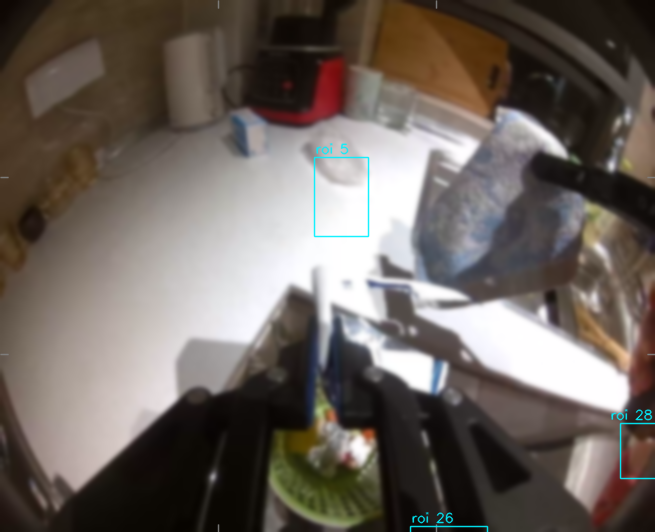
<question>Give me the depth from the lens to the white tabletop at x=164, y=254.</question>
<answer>By my estimate, the white tabletop at x=164, y=254 is 0.270 meters from the camera.</answer>
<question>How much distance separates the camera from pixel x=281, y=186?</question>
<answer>The distance from the camera to pixel x=281, y=186 comes out to 0.362 meters.</answer>
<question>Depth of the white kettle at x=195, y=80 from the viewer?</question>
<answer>By my estimate, the white kettle at x=195, y=80 is 0.385 meters from the camera.</answer>
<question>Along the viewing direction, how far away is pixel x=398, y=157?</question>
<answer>The camera depth at pixel x=398, y=157 is 0.456 meters.</answer>
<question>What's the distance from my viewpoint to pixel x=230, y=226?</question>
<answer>The distance from the camera to pixel x=230, y=226 comes out to 0.305 meters.</answer>
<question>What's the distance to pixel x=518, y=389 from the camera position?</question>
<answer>In this image, the depth of pixel x=518, y=389 is roughly 0.253 meters.</answer>
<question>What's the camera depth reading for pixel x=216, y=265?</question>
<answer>Pixel x=216, y=265 sits 0.268 meters from the camera.</answer>
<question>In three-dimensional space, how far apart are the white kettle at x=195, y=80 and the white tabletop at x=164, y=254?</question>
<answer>The straight-line distance between the white kettle at x=195, y=80 and the white tabletop at x=164, y=254 is 0.417 meters.</answer>
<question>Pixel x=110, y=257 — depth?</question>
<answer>The photo places pixel x=110, y=257 at a depth of 0.258 meters.</answer>
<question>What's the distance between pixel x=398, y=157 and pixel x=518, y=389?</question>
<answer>Pixel x=518, y=389 lies at a distance from pixel x=398, y=157 of about 0.468 meters.</answer>
